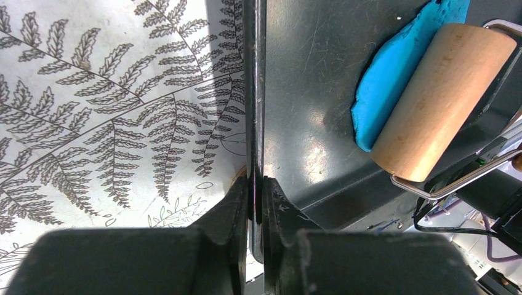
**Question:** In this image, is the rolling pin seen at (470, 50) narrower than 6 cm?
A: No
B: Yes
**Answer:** B

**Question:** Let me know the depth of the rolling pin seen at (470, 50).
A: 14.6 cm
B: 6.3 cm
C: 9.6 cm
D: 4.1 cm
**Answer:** A

